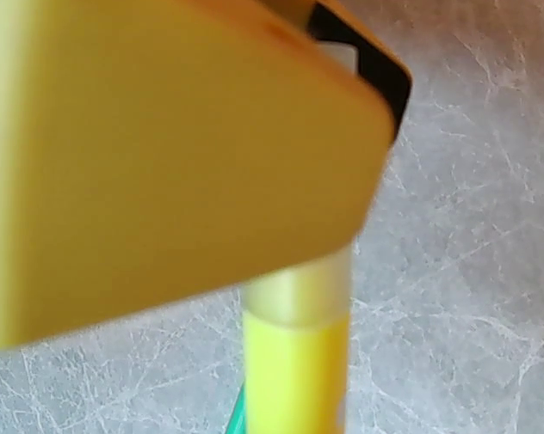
Hey, which is nearer the camera, the yellow pen at pixel (294, 398) or point (47, 3)?
[a] the yellow pen at pixel (294, 398)
[b] point (47, 3)
-> [b] point (47, 3)
In this picture, how far from the camera is point (246, 334)?
[a] 1.4in
[b] 3.0in
-> [b] 3.0in
camera to point (531, 51) distance pls
[a] 2.1in
[b] 8.1in
[c] 15.7in
[d] 4.1in
-> [b] 8.1in
Is point (258, 108) less than 4.3in away from where the picture was taken?
[a] No
[b] Yes
-> [b] Yes
What is the true 3D distance from the yellow pen at pixel (294, 398) to point (543, 327)?
[a] 5.7in
[b] 3.4in
-> [a] 5.7in
Where along the depth axis is point (56, 384), counting from the camera?
[a] 11.2in
[b] 17.4in
[c] 41.8in
[d] 26.9in
-> [a] 11.2in
Estimate the distance that separates point (246, 334) and point (531, 51).
[a] 3.4in
[b] 7.3in
-> [b] 7.3in
